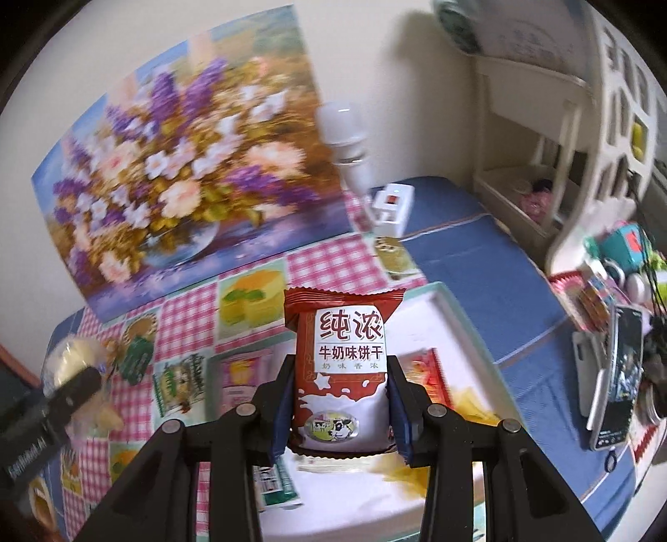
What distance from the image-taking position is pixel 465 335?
252 mm

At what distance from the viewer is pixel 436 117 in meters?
0.387

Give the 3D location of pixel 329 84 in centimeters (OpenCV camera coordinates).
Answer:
(-1.3, -34.9, 32.0)

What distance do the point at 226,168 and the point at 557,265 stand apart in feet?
1.677

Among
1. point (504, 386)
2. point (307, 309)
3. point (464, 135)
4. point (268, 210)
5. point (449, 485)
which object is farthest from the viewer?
point (464, 135)

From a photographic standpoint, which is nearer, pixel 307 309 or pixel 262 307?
pixel 307 309

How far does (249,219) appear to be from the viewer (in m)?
0.362

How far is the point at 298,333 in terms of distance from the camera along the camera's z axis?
4.43 inches

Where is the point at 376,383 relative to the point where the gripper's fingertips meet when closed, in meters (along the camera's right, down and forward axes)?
(0.015, 0.000, -0.029)

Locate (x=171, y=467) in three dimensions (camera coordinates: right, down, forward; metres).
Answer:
(-0.045, 0.047, 0.046)

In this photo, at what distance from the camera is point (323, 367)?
0.336 feet

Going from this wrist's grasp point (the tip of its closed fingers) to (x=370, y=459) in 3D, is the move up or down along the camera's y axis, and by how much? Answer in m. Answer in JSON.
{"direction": "down", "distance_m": 0.119}

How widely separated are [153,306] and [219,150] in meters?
0.306

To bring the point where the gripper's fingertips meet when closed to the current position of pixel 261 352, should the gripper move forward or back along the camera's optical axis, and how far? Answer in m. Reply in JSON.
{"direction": "forward", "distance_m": 0.145}

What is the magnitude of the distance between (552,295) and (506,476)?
1.116 feet

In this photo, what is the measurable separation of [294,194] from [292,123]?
0.109 metres

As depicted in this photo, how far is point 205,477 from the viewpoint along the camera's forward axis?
20.6 centimetres

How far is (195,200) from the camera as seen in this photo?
327 millimetres

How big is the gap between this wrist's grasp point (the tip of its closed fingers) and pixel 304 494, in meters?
0.170

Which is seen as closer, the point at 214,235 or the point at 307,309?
the point at 307,309

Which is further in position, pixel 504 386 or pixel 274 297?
pixel 274 297

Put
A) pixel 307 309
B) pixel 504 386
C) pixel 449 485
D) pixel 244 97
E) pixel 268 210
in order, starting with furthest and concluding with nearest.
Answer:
1. pixel 268 210
2. pixel 244 97
3. pixel 504 386
4. pixel 307 309
5. pixel 449 485

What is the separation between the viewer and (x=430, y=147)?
1.435 feet

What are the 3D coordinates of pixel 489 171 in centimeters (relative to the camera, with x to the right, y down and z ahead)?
(33.6, -27.3, 44.9)

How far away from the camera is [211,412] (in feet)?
0.771

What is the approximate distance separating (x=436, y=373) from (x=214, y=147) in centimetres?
39.7

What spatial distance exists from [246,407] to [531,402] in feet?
0.911
